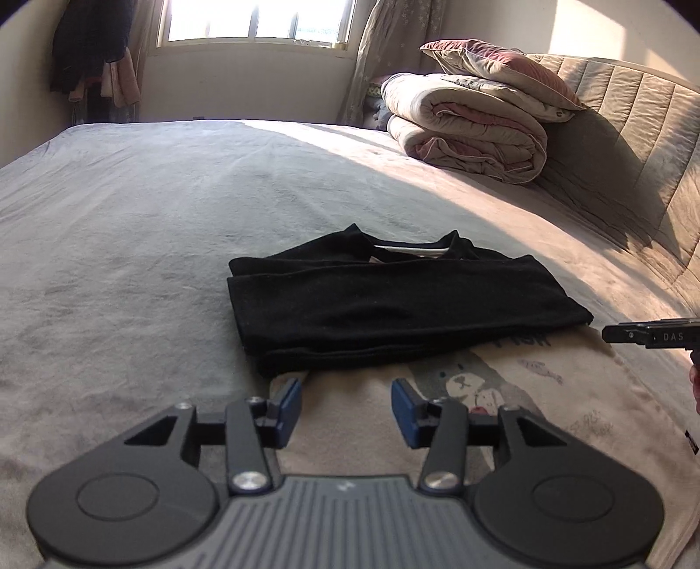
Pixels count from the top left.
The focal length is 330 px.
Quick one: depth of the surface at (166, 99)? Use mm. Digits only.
1720
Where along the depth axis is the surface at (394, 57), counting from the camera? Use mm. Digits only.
1801
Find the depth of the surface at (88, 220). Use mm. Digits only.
341
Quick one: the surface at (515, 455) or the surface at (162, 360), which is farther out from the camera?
surface at (162, 360)
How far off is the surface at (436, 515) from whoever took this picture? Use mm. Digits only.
49
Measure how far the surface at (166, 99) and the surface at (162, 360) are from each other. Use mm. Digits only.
2427
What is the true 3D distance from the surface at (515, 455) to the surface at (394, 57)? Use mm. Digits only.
2533
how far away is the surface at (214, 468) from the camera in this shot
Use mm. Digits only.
151
